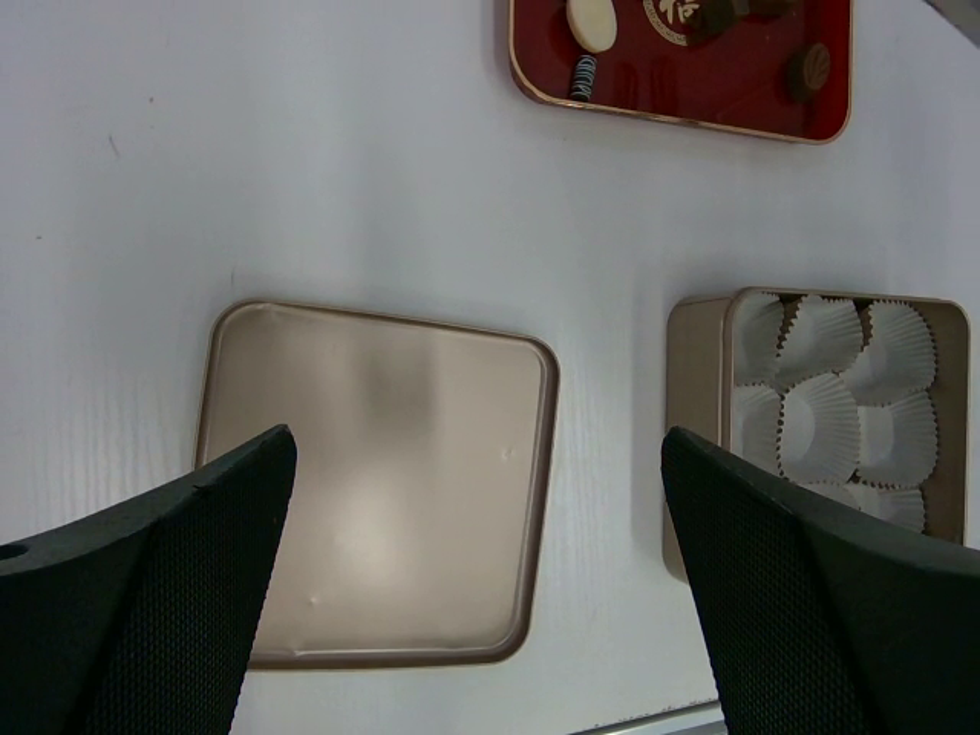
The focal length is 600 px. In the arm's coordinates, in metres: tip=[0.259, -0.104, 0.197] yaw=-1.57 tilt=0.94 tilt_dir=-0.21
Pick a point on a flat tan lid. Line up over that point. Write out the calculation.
Flat tan lid: pixel (375, 483)
Where the gripper would land: (383, 416)
Error right in the image ≈ -0.004 m
Error up in the image ≈ -0.036 m
Image right, in the arm's axes = (cos(yaw), sin(yaw)) = (cos(-1.57), sin(-1.57)) = (0.001, -1.000)
Image up, in the arm's axes = (-sin(yaw), cos(yaw)) = (1.000, 0.001)
Move = error right × image right + error up × image up = -0.004 × (0.001, -1.000) + (-0.036) × (1.000, 0.001) = (-0.036, 0.004) m
New position = tip + move = (0.259, -0.104) + (-0.036, 0.004) = (0.223, -0.100) m
Length of the move = √((-0.036)² + 0.004²) = 0.036 m
Lined up before moving (within 0.02 m)? 0.036 ≥ 0.02, so no
